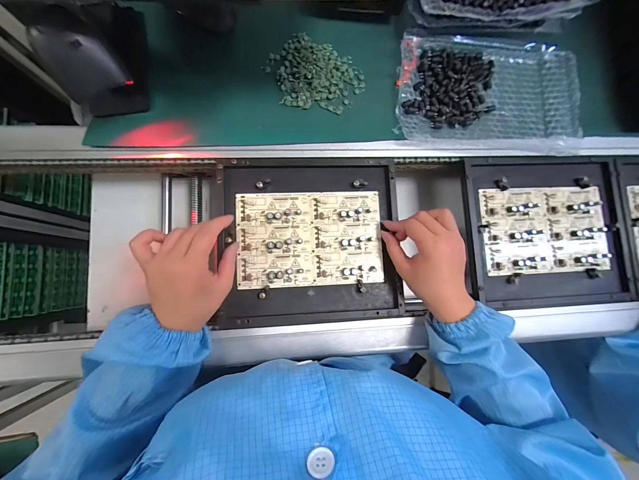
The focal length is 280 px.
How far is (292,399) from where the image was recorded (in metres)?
0.25

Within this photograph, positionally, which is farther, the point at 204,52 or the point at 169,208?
the point at 169,208

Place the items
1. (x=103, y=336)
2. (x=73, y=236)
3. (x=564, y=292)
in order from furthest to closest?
1. (x=73, y=236)
2. (x=564, y=292)
3. (x=103, y=336)

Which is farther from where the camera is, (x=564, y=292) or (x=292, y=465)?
(x=564, y=292)

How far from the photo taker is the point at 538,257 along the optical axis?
43.3 cm

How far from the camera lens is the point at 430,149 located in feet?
1.47

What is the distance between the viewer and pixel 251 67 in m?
0.42

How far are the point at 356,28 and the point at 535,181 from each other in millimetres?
378

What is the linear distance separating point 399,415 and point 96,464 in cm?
28.9

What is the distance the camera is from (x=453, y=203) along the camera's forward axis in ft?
1.71

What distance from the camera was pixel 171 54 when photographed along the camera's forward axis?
0.41 meters

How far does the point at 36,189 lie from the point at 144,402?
1.843 ft

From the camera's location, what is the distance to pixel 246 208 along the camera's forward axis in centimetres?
40.6

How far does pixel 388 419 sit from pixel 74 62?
1.514ft

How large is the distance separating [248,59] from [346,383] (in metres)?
0.45

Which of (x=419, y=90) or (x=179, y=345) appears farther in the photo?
(x=419, y=90)

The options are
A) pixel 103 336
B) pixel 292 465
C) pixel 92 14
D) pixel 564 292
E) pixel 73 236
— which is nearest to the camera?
pixel 292 465

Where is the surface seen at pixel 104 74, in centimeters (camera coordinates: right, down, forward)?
(-24.0, -18.5, 31.5)

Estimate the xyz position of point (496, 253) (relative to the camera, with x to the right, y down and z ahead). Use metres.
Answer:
(0.271, 0.021, 0.431)

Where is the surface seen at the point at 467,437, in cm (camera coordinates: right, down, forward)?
(12.8, 17.1, 24.4)

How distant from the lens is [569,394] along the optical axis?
0.61 meters

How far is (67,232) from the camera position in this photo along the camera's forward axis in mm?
634

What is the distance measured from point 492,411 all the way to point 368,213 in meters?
0.29
